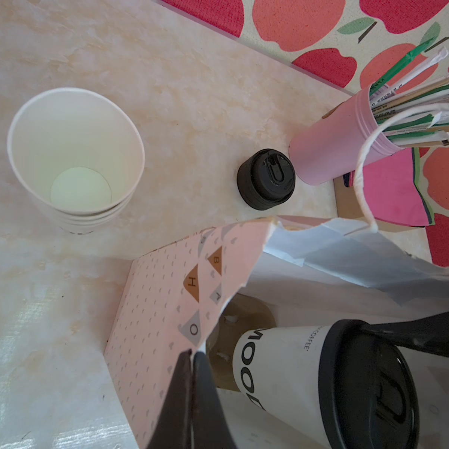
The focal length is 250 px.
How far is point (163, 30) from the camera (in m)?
0.432
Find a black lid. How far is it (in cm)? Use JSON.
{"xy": [265, 175], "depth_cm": 39.2}
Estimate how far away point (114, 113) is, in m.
0.197
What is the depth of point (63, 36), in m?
0.356
